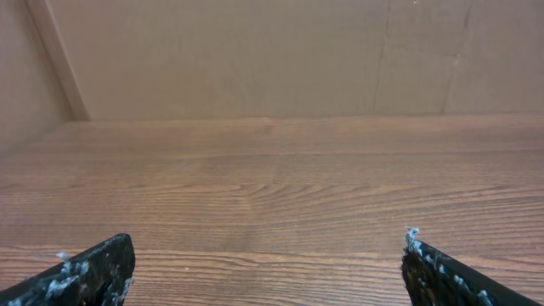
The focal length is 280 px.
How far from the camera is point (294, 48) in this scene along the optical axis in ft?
1.813

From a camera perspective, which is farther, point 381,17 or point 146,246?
point 381,17

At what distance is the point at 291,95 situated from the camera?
604 millimetres

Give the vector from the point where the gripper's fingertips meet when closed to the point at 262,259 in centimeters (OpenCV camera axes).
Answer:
(-1.1, 7.9, 19.9)

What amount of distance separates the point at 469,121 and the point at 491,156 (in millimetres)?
140

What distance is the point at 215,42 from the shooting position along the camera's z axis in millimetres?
558

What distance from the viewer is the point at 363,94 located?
1.941 feet

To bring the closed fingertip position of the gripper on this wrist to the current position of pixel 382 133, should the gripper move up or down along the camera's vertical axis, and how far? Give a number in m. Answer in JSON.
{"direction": "up", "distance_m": 0.072}

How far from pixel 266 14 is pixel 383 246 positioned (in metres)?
0.451

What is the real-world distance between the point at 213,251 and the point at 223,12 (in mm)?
441

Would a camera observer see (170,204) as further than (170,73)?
No

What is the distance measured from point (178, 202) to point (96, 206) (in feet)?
0.387

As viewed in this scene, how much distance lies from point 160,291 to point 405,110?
56.9cm

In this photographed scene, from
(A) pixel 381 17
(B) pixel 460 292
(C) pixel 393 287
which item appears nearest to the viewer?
(B) pixel 460 292

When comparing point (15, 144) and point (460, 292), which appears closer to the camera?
point (460, 292)

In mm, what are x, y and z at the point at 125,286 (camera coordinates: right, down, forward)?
(-49, 44, 90)

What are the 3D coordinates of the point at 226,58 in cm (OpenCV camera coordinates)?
(-9.8, -19.8, 57.2)

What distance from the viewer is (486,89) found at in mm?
567

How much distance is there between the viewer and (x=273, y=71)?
0.579 meters

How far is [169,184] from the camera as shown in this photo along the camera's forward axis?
1.385 feet

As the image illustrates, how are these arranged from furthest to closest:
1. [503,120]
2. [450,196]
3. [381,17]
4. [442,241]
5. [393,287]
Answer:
1. [503,120]
2. [381,17]
3. [450,196]
4. [442,241]
5. [393,287]

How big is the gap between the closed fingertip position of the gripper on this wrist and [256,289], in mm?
195

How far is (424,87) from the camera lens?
1.885 feet

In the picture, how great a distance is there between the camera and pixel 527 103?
1.887 feet

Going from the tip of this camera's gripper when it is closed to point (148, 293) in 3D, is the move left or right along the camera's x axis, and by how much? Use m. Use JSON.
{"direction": "left", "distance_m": 0.121}

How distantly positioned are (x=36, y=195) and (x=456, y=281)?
1.748ft

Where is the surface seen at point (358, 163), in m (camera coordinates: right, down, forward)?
(0.136, 0.016, 0.443)
